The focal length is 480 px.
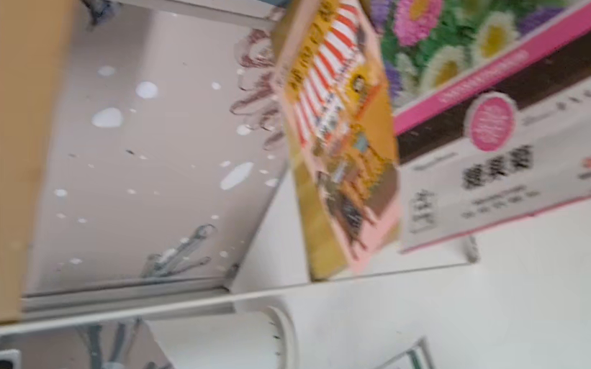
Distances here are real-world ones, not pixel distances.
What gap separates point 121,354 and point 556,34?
0.82m

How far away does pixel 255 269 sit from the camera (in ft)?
2.67

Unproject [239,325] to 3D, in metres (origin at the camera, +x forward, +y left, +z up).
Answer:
(0.679, 0.067, -0.172)

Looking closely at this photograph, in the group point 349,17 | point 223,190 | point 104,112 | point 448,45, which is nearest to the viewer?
point 448,45

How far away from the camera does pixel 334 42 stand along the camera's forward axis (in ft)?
1.02

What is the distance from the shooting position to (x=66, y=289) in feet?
2.79

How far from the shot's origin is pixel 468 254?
1.362 feet

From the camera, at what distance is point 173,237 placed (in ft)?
2.78

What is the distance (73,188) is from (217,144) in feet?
0.64

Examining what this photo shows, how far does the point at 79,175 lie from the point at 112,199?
0.210 feet

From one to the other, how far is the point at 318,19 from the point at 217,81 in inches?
13.93

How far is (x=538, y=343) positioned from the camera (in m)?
0.35

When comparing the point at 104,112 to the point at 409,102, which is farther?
the point at 104,112

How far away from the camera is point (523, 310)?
364 millimetres

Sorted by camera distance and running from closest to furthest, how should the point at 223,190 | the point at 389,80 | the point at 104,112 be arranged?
the point at 389,80, the point at 104,112, the point at 223,190

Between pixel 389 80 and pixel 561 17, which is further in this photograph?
pixel 389 80

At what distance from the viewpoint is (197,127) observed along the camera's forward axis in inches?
27.86

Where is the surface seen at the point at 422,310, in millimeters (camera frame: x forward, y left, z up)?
(465, -127, -113)

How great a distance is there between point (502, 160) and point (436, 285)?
0.940 ft

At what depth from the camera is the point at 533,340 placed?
0.36 m

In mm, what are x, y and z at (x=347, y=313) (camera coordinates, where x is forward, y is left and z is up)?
(581, -66, -140)

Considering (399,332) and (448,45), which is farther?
(399,332)

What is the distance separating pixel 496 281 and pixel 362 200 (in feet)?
0.58
